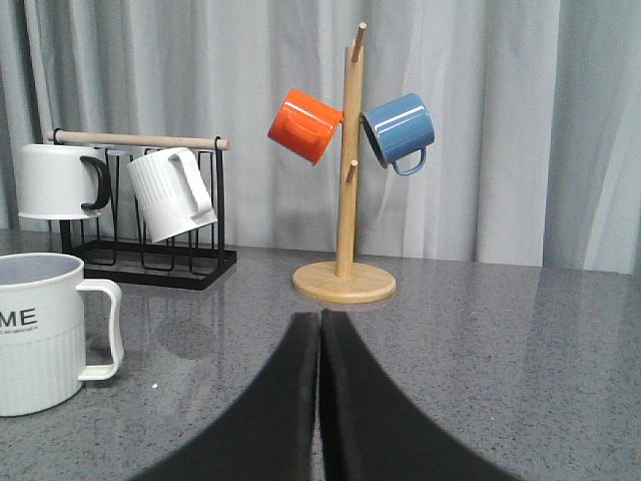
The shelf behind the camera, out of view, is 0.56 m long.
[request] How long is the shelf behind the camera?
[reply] 0.56 m
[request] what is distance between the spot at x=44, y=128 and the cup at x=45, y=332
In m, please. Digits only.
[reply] 0.620
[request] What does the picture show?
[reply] White mugs, a black rack with a wooden bar, and a wooden mug tree holding an orange and a blue mug stand on a dark speckled surface in front of a grey curtain.
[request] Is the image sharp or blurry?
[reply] The image is sharp and evenly lit.
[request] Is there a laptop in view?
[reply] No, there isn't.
